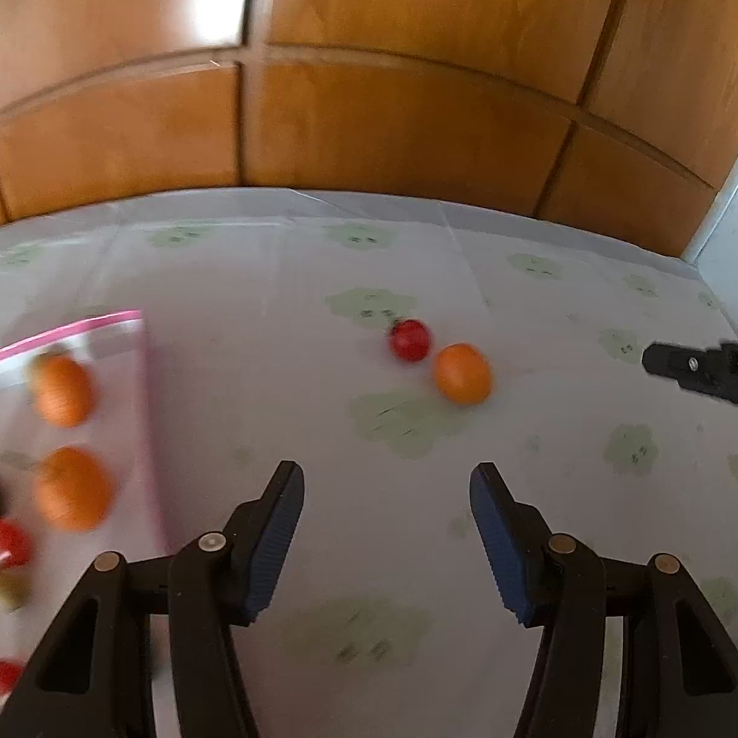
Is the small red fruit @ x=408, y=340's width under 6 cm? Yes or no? yes
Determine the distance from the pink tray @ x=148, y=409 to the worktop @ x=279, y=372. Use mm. approx. 84 mm
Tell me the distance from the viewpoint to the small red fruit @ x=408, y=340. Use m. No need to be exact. approx. 0.24 m
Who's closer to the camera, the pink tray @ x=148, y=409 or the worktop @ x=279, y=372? the pink tray
